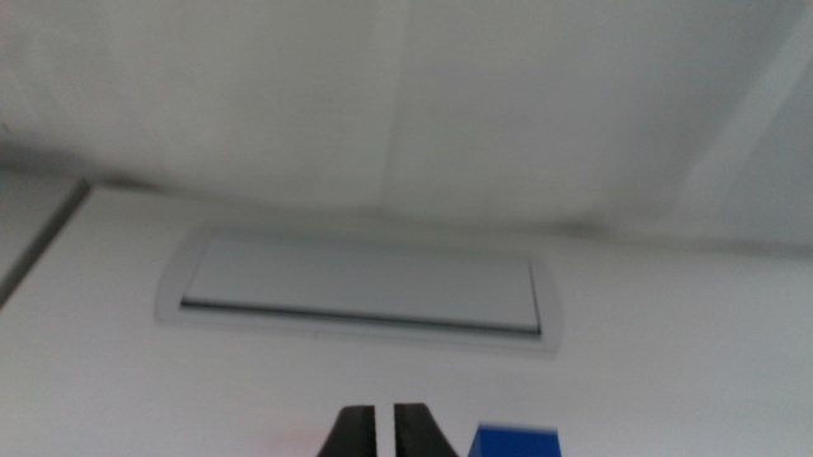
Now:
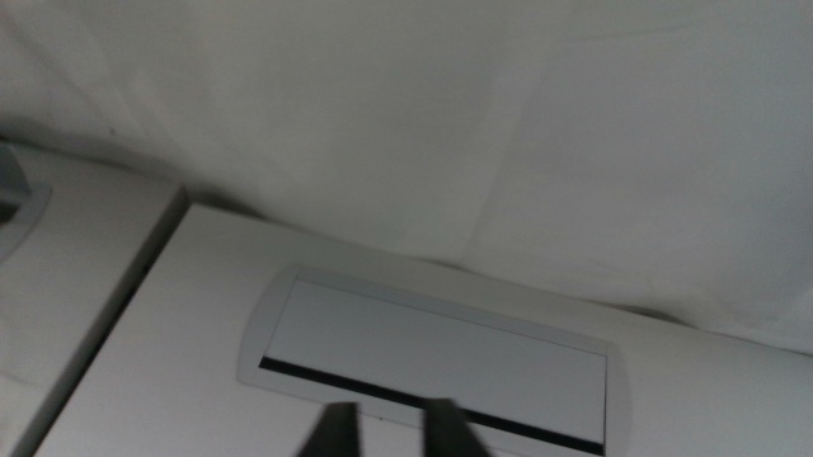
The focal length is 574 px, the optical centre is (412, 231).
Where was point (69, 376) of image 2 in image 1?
out of view
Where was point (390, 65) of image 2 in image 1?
out of view
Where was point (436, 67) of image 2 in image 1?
out of view
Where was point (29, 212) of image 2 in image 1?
out of view
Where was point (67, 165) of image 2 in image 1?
out of view
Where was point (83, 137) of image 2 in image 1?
out of view
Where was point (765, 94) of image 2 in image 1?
out of view
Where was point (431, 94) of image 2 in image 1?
out of view
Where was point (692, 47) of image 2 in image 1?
out of view
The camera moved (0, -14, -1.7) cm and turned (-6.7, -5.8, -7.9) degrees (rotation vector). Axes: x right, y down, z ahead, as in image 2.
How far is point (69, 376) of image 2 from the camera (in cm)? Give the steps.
Match in image 1: out of view, so can't triangulate
Depth by eye ≈ 49.1 cm
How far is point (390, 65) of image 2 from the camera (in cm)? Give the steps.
Match in image 1: out of view, so can't triangulate
Depth by eye ≈ 38.8 cm
